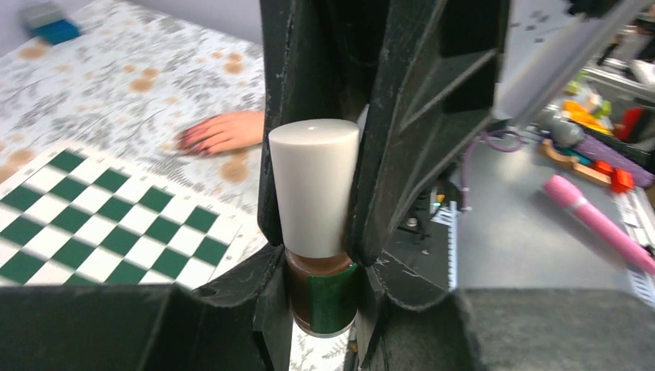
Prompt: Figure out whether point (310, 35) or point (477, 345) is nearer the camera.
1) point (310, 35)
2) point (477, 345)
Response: 2

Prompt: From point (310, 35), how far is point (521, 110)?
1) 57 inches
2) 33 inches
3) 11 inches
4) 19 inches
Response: 2

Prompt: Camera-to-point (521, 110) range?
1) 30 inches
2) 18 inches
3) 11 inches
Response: 1

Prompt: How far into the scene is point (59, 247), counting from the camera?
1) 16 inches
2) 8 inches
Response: 1

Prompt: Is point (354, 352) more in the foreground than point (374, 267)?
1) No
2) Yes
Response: 1

